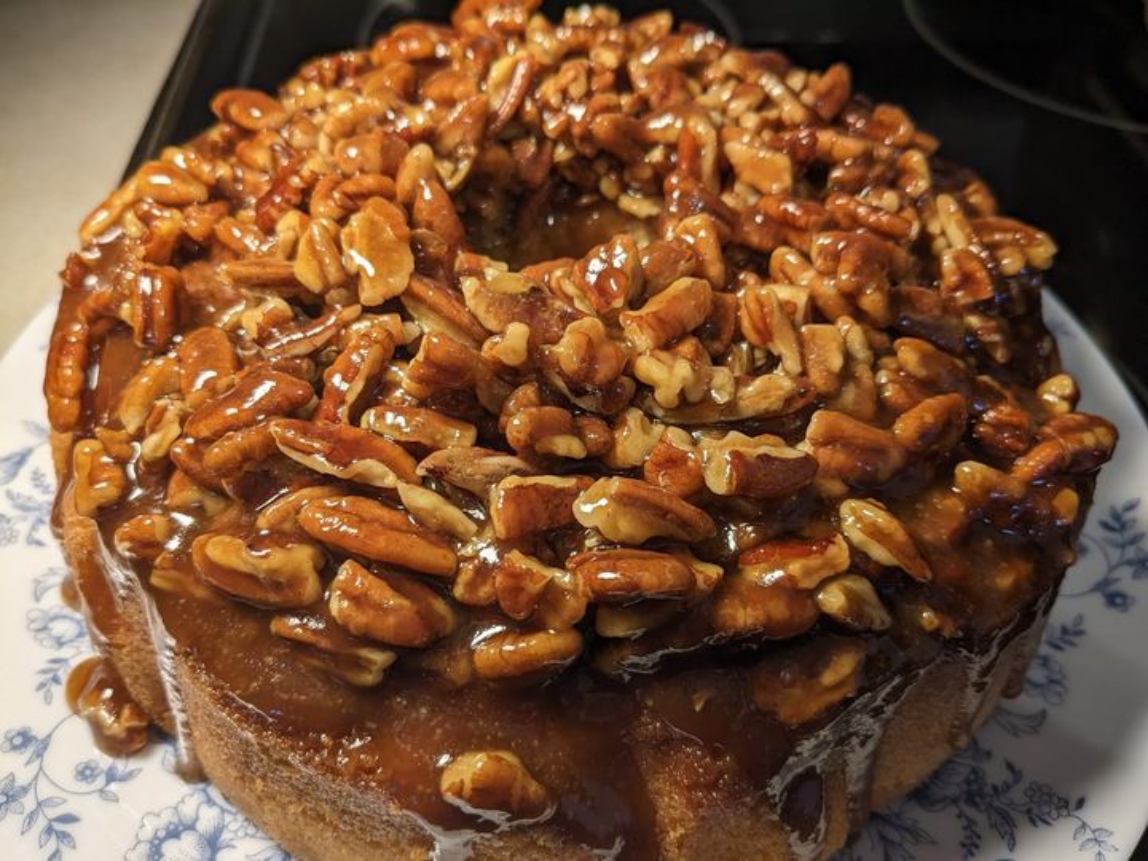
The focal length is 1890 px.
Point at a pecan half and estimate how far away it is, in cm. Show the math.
Pixel: (377, 534)
Edge pixels: (303, 507), (456, 562)
Apparent size = sqrt((456 - 303)**2 + (562 - 507)**2) = 163 px
True size ~ 3.2 cm
Depth = focal length * true size / apparent size = 1890 * 3.2 / 163 = 37.1 cm
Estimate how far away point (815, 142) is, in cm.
46.1
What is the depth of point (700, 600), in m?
0.378
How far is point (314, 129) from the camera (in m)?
0.467
